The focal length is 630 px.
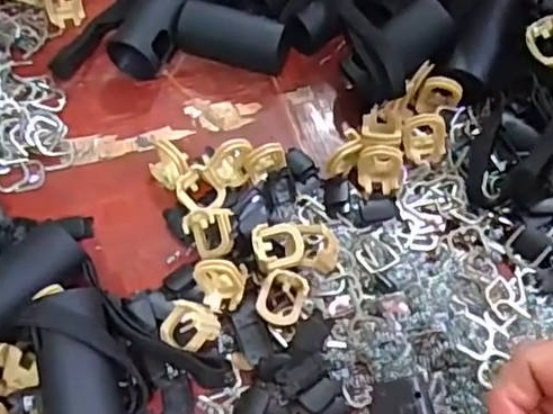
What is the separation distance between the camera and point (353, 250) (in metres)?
0.316

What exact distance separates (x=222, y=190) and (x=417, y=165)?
10.5cm

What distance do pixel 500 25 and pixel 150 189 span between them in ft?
0.702

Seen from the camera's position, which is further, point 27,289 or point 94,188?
point 94,188

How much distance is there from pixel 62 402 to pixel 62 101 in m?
0.182

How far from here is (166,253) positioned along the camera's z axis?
1.078ft

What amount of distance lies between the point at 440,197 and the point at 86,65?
22.2 centimetres

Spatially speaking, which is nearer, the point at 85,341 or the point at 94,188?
the point at 85,341

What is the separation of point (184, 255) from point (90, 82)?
13.0 centimetres

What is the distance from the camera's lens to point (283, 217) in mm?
330

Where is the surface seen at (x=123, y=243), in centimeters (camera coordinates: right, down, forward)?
(-7.9, 1.9, 32.9)

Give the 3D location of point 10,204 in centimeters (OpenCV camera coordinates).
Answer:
(-13.9, -0.1, 33.6)

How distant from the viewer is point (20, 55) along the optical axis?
381 millimetres

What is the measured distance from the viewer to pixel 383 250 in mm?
317

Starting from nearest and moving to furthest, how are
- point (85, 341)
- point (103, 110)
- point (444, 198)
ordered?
point (85, 341), point (444, 198), point (103, 110)

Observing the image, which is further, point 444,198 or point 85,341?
point 444,198

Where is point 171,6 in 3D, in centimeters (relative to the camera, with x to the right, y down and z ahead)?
(-6.1, -11.7, 36.9)

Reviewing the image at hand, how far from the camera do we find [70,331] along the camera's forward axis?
26.6cm

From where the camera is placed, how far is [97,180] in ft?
1.133

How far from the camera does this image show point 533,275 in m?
0.311

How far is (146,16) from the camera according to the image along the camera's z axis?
366 millimetres

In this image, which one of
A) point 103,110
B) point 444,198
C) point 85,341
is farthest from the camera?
point 103,110

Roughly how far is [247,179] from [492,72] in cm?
14.7
